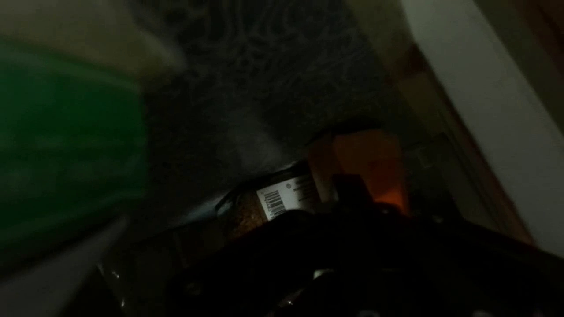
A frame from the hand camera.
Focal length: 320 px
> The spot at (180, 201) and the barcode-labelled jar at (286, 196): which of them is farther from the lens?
barcode-labelled jar at (286, 196)
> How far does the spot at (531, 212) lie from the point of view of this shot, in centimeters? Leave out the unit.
10.5
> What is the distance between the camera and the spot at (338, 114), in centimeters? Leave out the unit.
16.2
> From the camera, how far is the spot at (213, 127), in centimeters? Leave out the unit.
11.2
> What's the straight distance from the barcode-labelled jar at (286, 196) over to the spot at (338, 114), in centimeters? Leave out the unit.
8.6
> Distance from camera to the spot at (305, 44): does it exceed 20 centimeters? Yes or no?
No.
